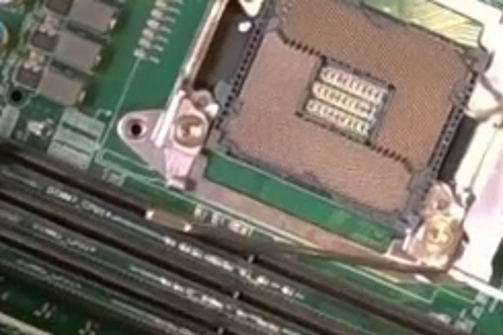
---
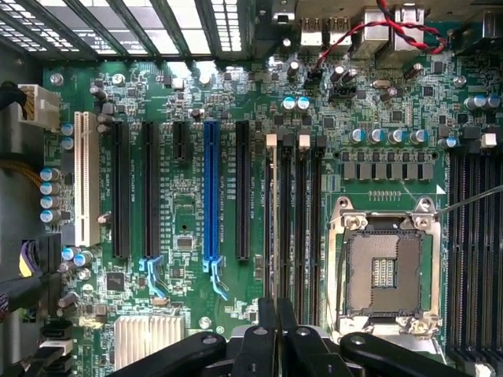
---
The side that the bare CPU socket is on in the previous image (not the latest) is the right.
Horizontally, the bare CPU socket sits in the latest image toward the right.
